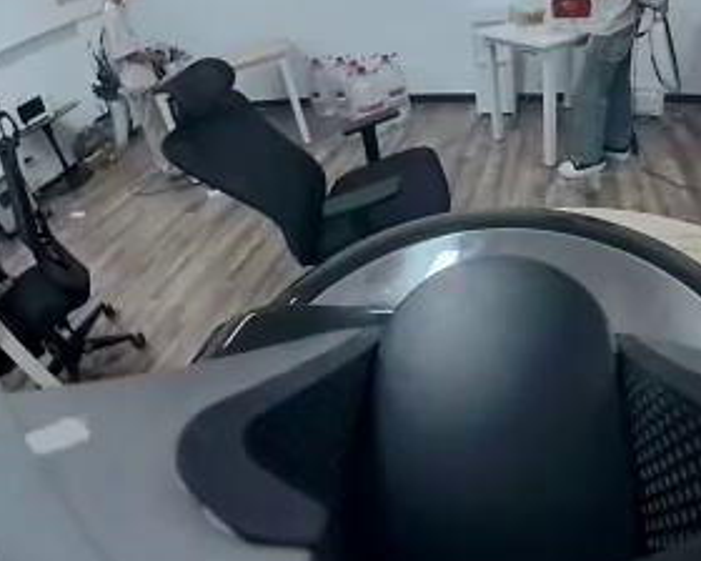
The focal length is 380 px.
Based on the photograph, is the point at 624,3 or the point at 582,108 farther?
the point at 582,108

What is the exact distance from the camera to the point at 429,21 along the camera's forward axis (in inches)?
94.19

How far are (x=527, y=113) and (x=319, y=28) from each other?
77.15 inches

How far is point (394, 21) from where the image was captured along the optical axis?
252.9 centimetres

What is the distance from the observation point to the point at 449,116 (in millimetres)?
2651

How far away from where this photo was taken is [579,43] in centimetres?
141.3

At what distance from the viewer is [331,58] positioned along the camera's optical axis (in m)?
3.033

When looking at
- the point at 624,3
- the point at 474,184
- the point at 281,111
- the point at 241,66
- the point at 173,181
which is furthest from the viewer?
the point at 281,111

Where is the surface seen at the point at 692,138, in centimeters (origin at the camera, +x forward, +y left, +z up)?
(160.5, -213.6, 79.4)

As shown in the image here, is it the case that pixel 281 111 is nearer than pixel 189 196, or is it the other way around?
pixel 189 196

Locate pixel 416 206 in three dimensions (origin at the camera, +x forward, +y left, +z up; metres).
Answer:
(1.277, -0.218, 0.247)

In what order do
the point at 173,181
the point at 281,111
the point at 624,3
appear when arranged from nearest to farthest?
the point at 624,3
the point at 173,181
the point at 281,111

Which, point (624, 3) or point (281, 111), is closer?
point (624, 3)

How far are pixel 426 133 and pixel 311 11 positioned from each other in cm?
156.0

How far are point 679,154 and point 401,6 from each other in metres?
2.342

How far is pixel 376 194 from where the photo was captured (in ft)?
3.362

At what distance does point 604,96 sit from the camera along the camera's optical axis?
1.408 m

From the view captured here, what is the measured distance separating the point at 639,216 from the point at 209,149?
1.205 meters

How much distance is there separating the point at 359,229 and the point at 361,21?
2406 mm

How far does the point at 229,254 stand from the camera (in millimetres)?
2222

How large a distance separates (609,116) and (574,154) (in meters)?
0.310

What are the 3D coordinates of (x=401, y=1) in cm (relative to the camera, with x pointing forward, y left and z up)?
(238.2, -24.5, 209.1)

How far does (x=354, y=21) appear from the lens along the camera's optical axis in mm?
2690
